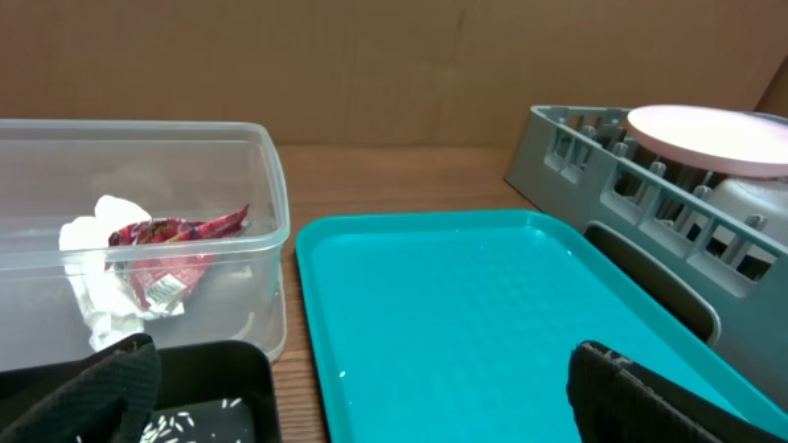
Measured at the fingertips, my distance to the crinkled red-and-white snack wrapper located at (163, 278) is 18.4 cm.
